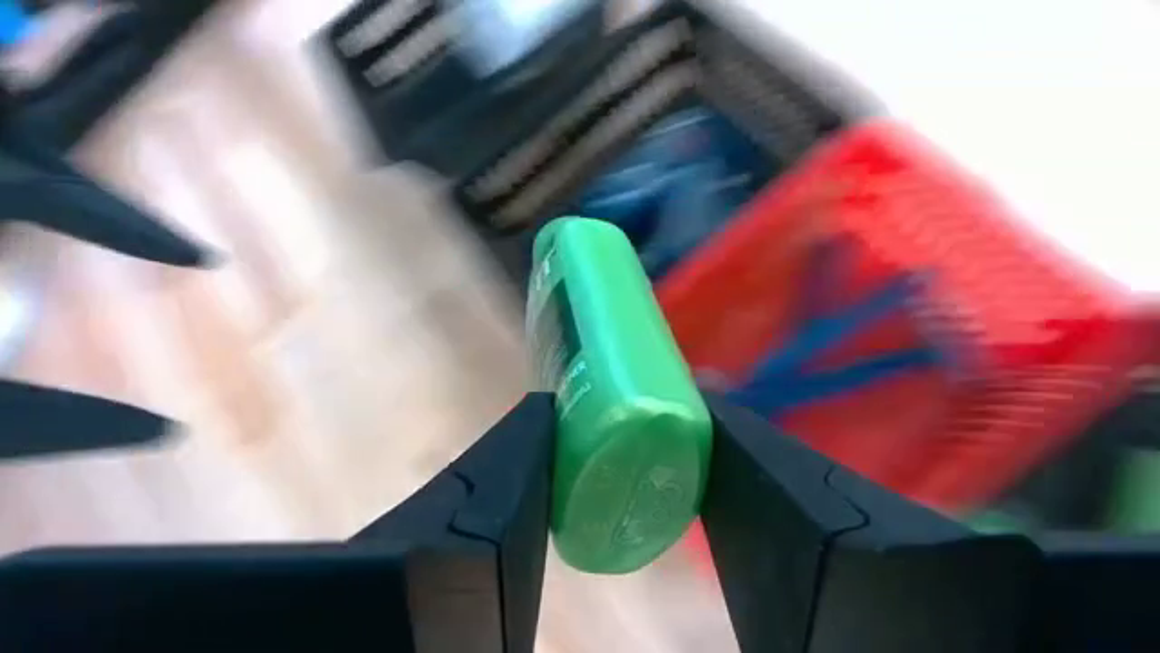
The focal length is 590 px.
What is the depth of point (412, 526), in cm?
6.0
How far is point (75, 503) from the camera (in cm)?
37.5
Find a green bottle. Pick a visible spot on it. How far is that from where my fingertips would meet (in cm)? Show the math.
Where the fingertips would meet: at (636, 428), depth ≈ 10.9 cm
Green bottle: at (635, 427), depth ≈ 8.4 cm
Forward = object depth - fingertip depth = 8.4 - 10.9 = -2.5 cm
Right of the fingertips ≈ -0.3 cm
Down from the fingertips ≈ -0.4 cm
Total distance = sqrt(forward^2 + right^2 + down^2) = sqrt((-2.5)^2 + (-0.3)^2 + (-0.4)^2) = 2.5 cm
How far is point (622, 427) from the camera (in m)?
0.084
